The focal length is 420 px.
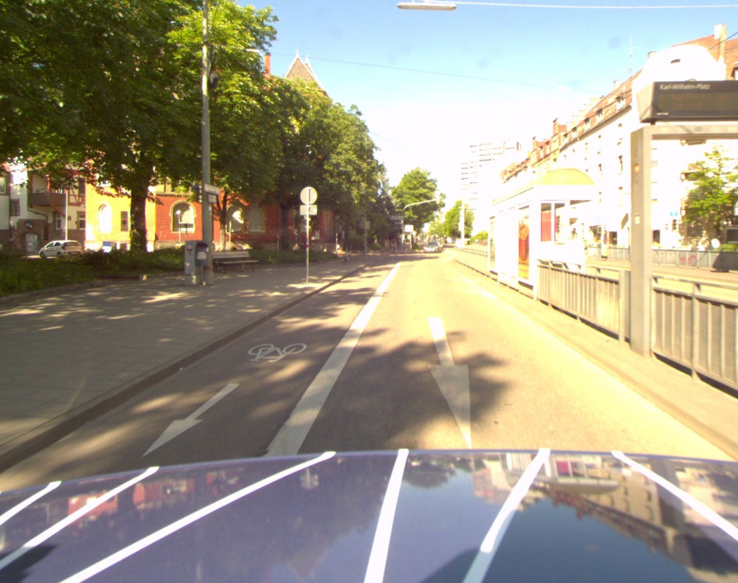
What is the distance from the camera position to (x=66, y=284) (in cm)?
1115

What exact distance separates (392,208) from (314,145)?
36643 millimetres

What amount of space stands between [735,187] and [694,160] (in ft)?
13.6

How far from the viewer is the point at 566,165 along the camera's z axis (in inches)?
2141

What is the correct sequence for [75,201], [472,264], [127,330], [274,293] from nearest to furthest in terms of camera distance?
[127,330] < [274,293] < [472,264] < [75,201]

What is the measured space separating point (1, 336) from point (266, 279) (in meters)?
9.47

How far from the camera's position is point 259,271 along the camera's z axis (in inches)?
744

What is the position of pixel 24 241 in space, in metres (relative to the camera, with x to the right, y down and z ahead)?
(-36.88, -5.72, 48.22)

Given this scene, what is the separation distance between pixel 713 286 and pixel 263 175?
18.1 m

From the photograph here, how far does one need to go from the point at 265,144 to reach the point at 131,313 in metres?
14.1

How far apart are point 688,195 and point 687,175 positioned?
76.2 inches

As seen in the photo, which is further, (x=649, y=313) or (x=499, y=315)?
(x=499, y=315)

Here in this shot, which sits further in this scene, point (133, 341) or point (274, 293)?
point (274, 293)

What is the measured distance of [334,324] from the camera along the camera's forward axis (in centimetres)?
832

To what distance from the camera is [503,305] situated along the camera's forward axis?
9.74 meters

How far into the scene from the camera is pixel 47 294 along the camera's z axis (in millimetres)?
10412

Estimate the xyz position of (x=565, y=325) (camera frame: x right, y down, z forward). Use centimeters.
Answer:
(347, 58, 714)

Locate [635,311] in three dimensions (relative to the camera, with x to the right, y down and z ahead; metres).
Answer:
(3.13, 0.23, 4.68)

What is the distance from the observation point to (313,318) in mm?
9056

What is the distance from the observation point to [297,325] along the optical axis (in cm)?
848

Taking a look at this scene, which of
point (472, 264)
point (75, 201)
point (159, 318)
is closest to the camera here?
point (159, 318)

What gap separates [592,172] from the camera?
161 ft

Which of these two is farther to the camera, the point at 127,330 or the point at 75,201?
the point at 75,201
